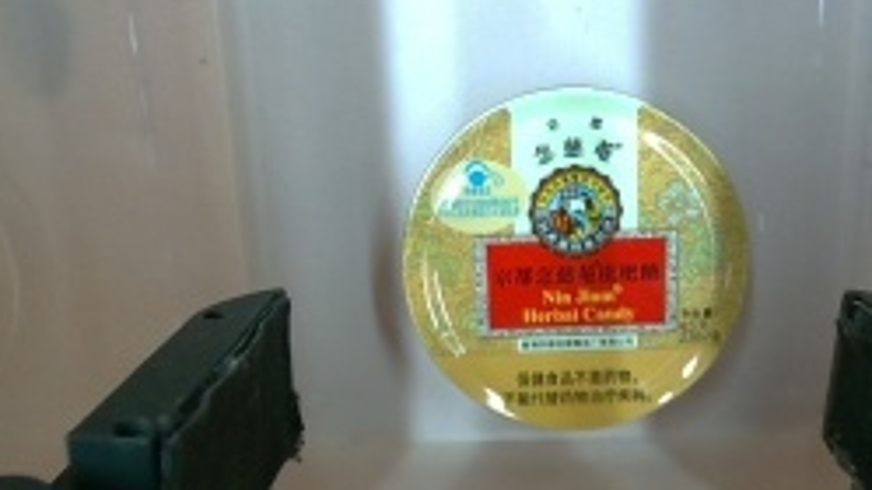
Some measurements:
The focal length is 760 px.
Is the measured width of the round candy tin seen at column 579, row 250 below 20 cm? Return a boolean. True
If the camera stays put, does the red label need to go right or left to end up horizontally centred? Left
